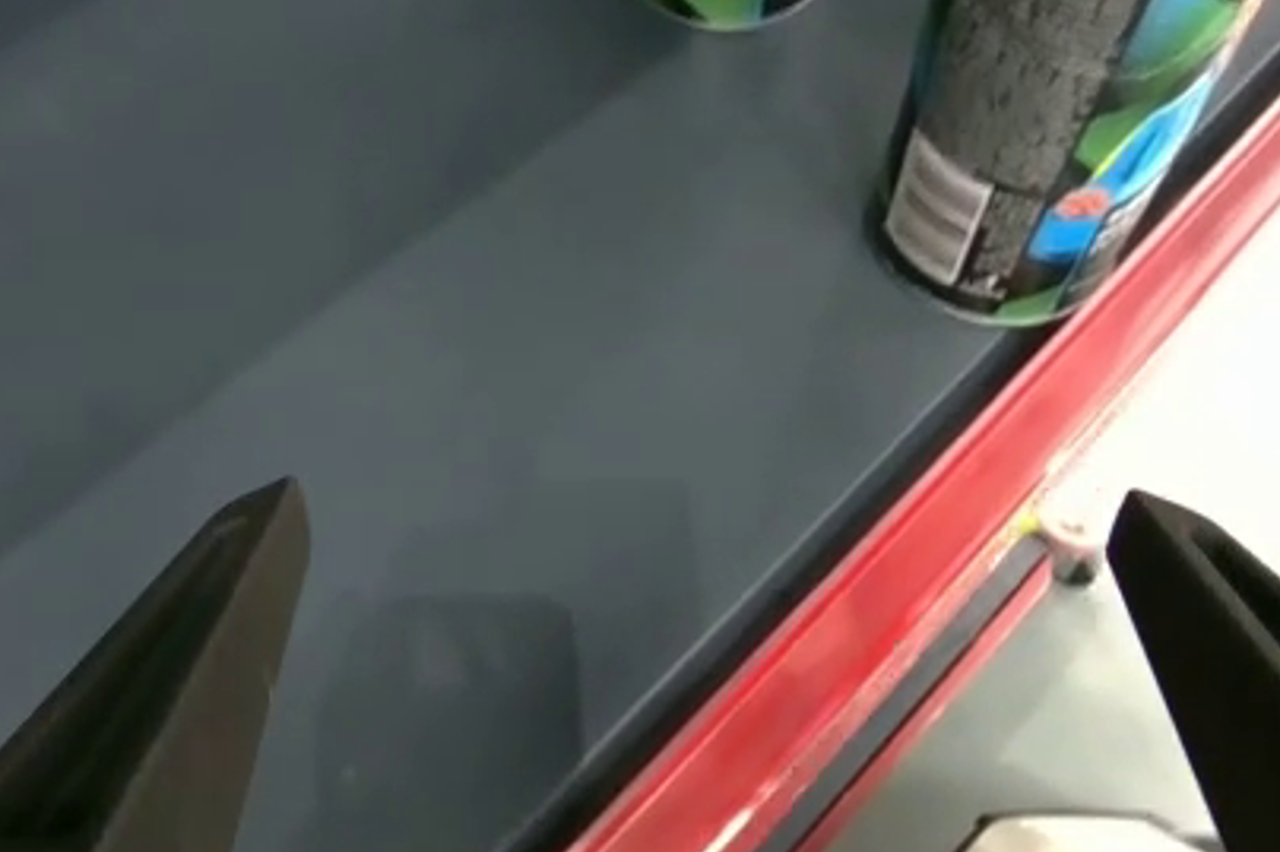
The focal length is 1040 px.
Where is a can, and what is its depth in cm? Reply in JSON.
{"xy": [1066, 64], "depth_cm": 20.5}
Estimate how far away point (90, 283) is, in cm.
28.3
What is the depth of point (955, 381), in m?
0.266
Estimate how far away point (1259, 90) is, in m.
0.309
